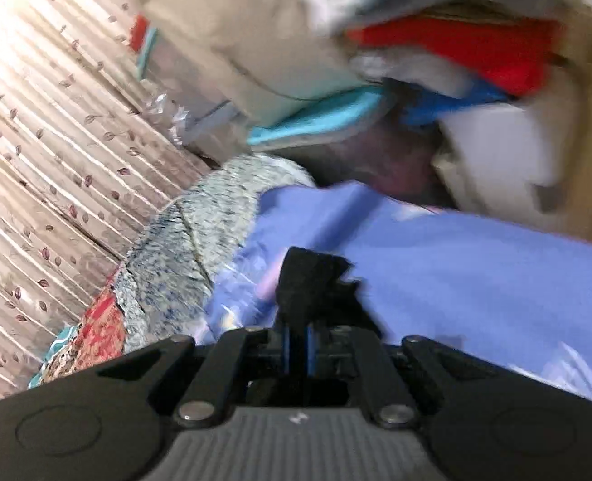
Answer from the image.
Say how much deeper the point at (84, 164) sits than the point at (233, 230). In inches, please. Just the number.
19.4

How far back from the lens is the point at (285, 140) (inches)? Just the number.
18.6

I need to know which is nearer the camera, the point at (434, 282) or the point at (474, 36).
point at (474, 36)

